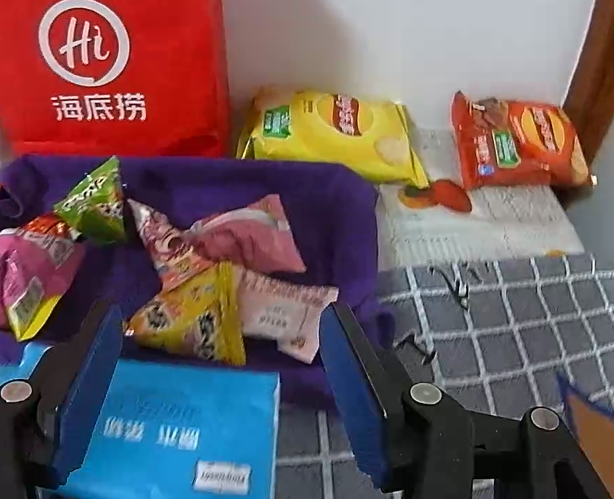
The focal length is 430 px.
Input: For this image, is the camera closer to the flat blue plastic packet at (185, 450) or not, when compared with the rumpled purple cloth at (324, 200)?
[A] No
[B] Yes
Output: B
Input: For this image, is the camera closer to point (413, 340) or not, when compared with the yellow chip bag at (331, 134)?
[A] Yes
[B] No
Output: A
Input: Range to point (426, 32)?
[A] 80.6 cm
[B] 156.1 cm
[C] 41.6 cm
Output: C
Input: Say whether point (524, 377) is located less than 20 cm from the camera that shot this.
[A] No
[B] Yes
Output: A
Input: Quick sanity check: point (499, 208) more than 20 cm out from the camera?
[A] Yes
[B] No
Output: A
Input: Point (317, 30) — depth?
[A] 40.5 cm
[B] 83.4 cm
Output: A
